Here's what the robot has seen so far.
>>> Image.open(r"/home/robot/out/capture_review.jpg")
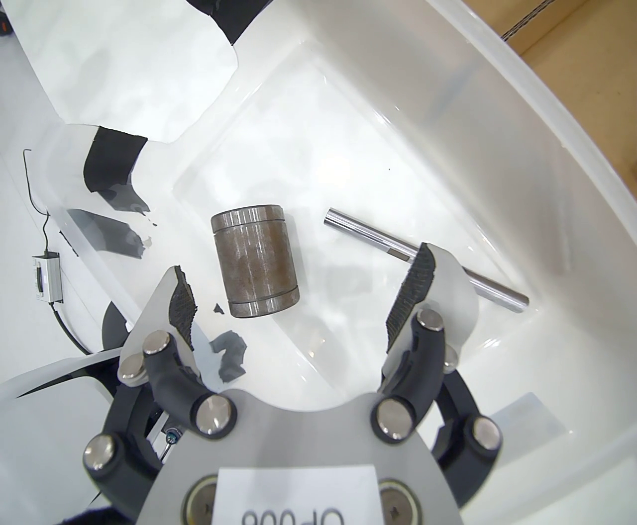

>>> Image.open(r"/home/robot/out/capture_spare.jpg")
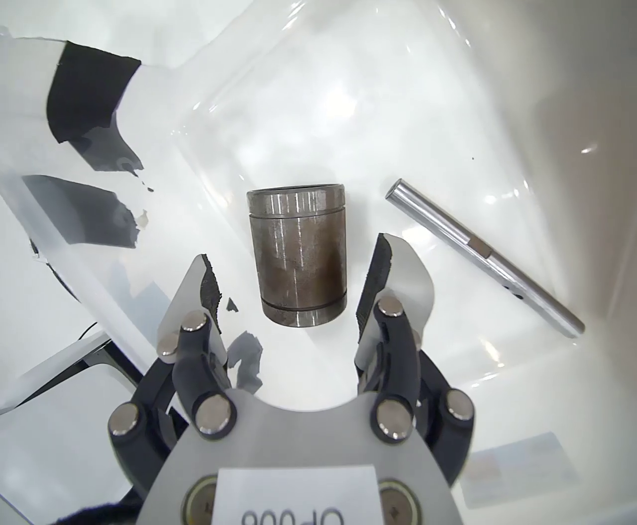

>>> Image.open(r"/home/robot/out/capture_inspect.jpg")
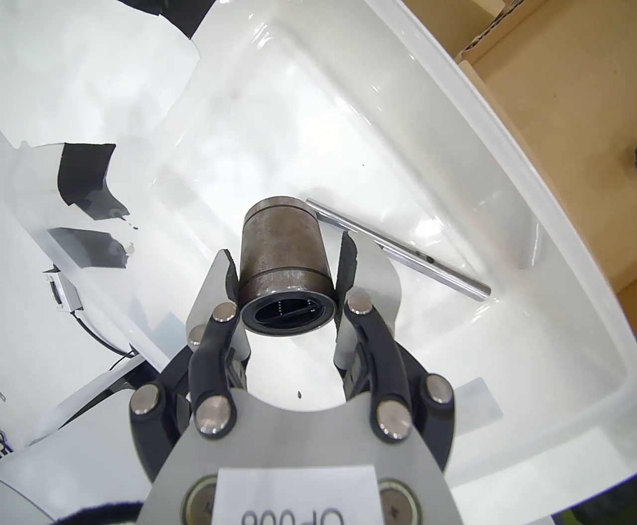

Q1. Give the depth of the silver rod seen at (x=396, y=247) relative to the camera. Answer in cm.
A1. 17.5

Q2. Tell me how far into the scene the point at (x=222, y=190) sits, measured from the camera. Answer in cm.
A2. 20.0

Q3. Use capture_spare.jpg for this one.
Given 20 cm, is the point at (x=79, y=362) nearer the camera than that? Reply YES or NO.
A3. NO

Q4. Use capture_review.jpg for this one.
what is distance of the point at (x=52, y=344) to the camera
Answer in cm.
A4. 127.7

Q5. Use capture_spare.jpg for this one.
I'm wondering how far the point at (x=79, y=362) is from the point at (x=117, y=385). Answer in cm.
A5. 7.7

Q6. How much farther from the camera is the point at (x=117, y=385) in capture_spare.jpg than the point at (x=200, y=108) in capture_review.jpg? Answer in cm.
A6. 15.0

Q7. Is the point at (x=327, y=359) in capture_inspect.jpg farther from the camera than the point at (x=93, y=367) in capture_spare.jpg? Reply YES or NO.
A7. NO

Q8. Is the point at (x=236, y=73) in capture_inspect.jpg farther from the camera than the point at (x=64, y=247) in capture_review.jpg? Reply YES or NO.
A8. NO

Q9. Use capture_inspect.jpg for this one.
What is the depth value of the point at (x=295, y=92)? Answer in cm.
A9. 16.5

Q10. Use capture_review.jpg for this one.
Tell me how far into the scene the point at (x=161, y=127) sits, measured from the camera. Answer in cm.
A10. 21.3

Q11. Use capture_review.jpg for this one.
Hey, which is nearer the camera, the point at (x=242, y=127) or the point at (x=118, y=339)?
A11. point at (x=242, y=127)

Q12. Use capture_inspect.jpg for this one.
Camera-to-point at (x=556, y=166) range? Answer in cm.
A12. 14.8

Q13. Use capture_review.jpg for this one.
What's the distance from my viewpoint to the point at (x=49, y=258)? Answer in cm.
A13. 116.6

